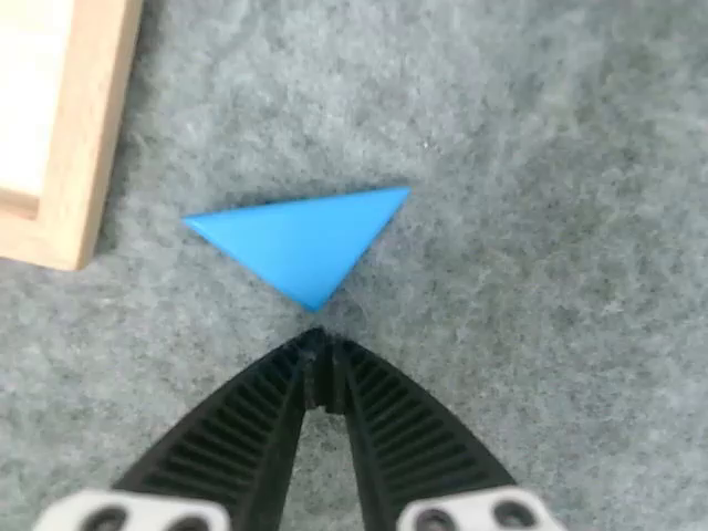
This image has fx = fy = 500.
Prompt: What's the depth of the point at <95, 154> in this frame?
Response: About 0.099m

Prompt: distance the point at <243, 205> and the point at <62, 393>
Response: About 0.060m

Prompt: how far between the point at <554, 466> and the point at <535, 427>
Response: About 0.013m

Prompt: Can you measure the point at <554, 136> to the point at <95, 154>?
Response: About 0.099m

